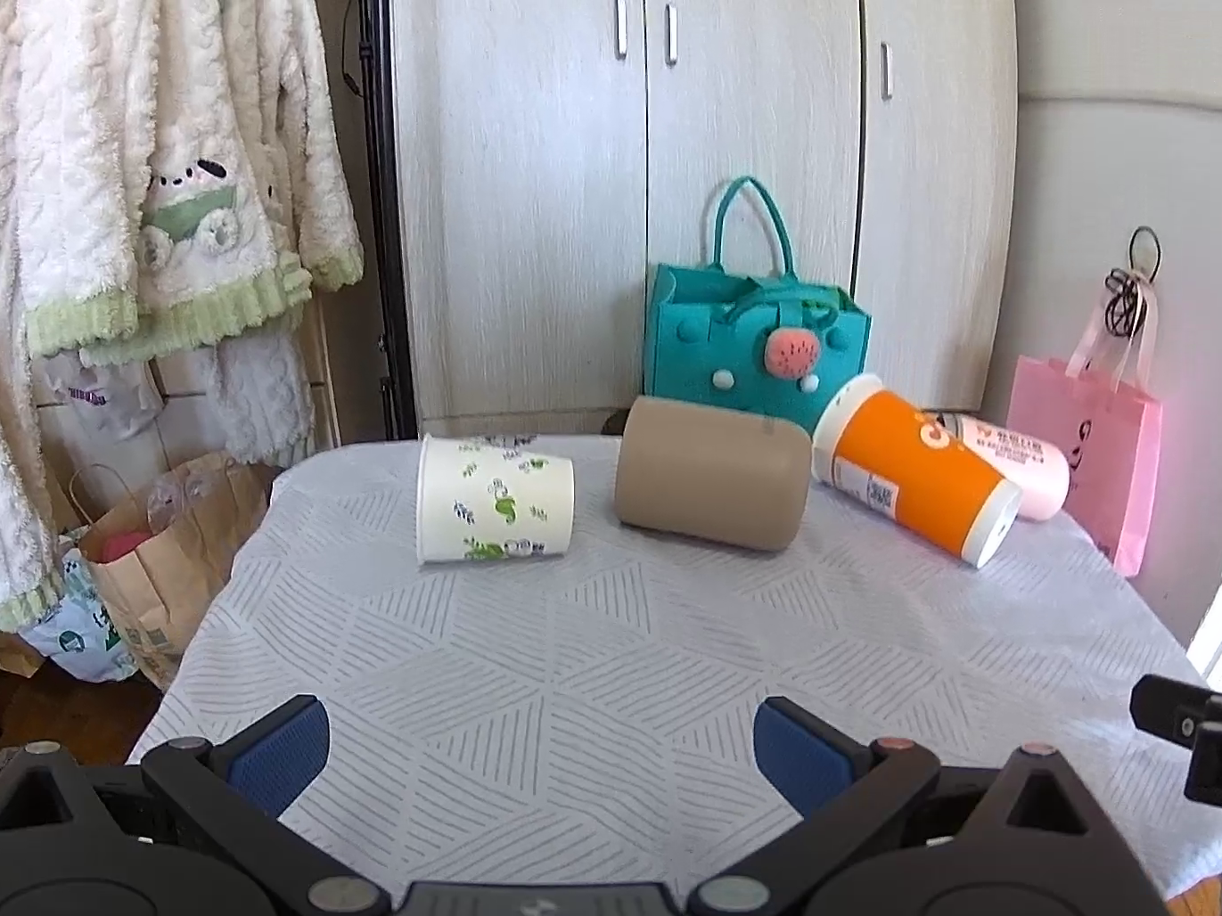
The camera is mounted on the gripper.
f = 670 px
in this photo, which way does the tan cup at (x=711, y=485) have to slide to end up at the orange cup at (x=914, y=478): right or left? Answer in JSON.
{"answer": "right"}
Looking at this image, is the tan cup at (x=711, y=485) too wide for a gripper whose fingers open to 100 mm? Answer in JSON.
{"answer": false}
